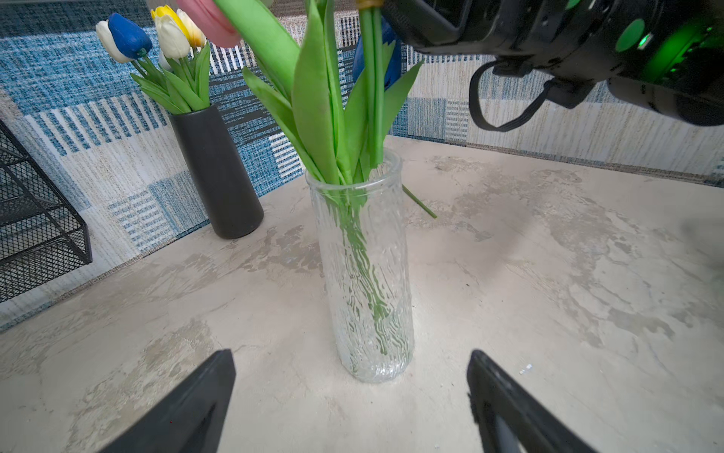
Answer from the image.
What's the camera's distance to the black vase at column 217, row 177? around 424 mm
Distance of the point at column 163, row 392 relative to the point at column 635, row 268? around 566 mm
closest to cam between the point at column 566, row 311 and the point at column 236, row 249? the point at column 566, row 311
